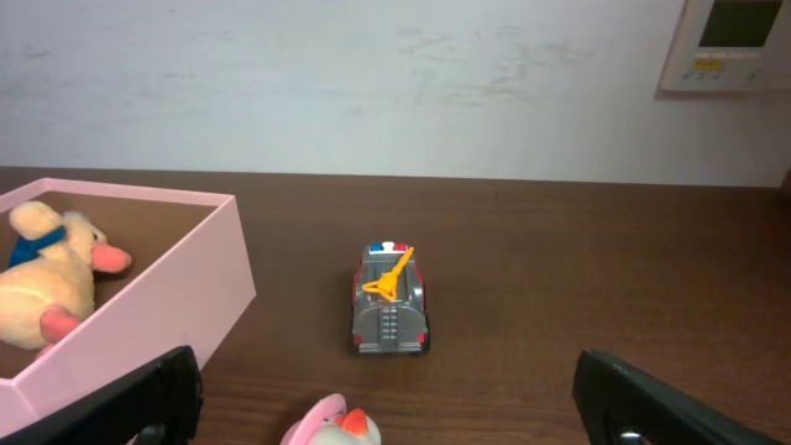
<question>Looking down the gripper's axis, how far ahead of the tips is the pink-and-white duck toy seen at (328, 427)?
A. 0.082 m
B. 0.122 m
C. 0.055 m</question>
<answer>A</answer>
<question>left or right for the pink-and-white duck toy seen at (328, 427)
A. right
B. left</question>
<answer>B</answer>
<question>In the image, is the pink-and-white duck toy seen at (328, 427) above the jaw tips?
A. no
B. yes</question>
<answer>A</answer>
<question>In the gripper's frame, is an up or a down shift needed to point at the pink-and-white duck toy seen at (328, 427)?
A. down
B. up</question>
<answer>A</answer>
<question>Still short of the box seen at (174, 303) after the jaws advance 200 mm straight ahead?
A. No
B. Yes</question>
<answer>A</answer>
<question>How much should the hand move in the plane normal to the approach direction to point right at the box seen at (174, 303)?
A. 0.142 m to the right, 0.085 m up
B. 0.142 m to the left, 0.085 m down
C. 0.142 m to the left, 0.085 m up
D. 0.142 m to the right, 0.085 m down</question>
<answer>B</answer>
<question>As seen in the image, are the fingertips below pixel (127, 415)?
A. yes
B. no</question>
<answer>B</answer>
